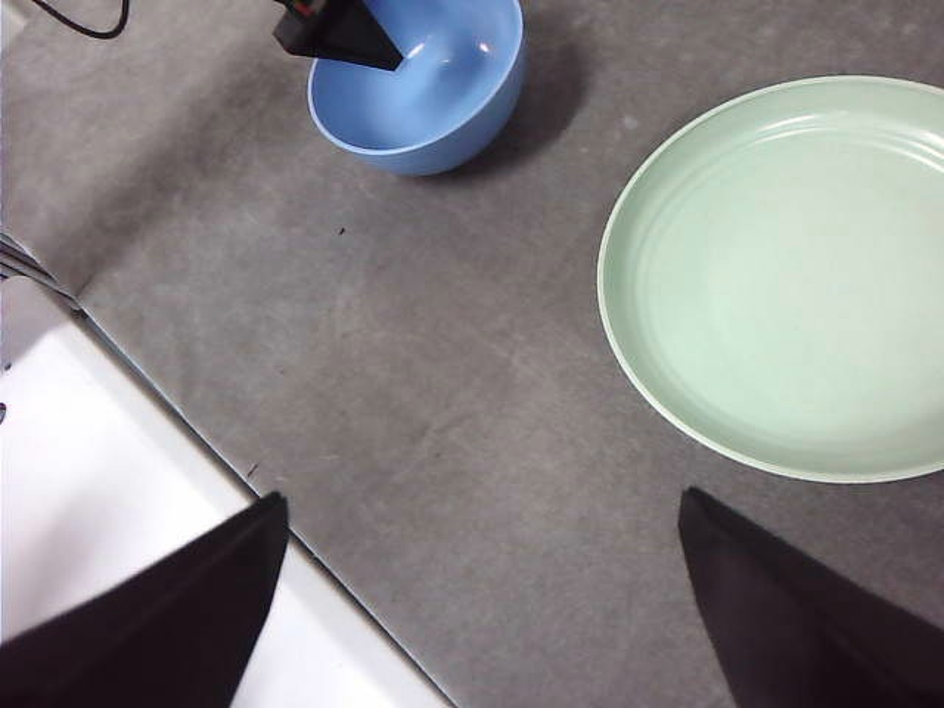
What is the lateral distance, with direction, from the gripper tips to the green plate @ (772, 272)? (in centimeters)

14.0cm to the right

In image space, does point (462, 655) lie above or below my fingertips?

below

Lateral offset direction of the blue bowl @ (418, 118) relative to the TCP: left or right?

left

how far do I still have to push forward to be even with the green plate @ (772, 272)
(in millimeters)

213mm

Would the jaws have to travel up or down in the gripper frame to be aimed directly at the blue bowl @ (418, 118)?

up

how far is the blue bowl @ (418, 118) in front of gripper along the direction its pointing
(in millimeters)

360mm

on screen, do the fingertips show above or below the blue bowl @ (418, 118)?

below

